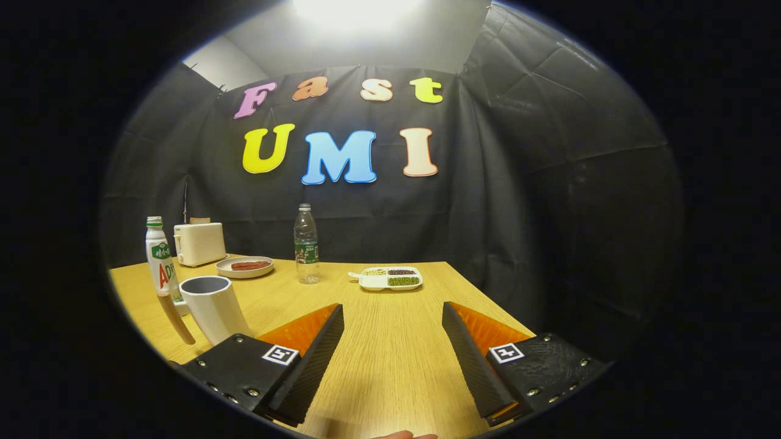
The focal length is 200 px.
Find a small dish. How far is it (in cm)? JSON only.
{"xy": [226, 269], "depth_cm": 44.3}
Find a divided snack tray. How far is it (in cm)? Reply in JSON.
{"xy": [375, 282], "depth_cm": 44.3}
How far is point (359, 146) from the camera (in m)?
0.849
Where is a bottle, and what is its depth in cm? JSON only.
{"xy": [305, 230], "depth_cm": 47.1}
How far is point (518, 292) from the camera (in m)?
0.629
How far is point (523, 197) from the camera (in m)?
0.611
